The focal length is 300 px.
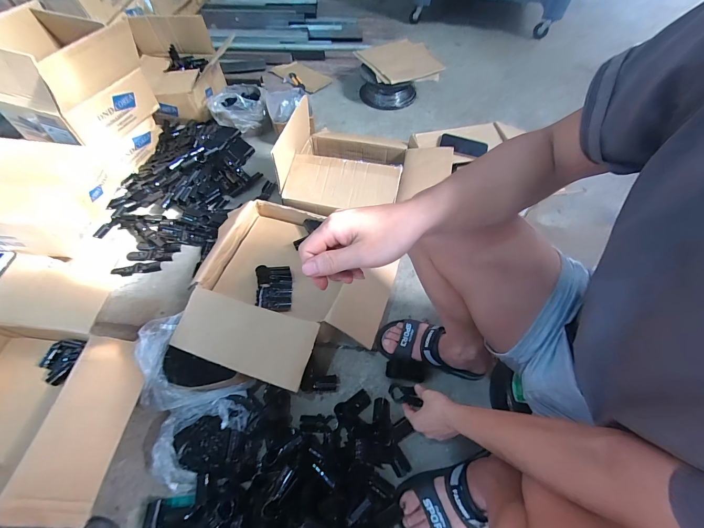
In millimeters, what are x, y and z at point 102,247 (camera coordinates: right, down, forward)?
(-746, -49, 906)

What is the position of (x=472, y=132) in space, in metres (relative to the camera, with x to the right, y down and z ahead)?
(0.382, -0.418, 0.960)

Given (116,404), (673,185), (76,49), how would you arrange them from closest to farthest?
(673,185) → (116,404) → (76,49)

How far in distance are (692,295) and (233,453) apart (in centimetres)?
70.9

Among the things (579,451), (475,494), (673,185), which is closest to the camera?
(673,185)

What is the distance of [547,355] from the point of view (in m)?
0.465

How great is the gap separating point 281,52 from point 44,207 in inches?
46.34

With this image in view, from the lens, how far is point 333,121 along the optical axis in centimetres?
120.6

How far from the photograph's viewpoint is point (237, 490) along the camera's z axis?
572mm

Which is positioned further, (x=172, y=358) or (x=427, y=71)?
(x=427, y=71)

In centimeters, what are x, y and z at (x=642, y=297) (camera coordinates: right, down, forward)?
(27.0, 3.1, 28.1)

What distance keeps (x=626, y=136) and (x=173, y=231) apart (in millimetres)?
1001

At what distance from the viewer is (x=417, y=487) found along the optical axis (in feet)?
1.910

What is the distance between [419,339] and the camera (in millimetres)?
689

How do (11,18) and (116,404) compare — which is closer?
(116,404)

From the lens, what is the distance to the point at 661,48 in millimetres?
269

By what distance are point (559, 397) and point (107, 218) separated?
1253 mm

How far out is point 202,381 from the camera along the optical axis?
0.686m

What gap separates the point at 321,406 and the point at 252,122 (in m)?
0.986

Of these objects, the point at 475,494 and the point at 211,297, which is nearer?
the point at 475,494

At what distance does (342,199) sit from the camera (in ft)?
2.658

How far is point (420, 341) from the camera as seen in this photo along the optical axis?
0.685 meters

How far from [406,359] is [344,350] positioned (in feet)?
0.498
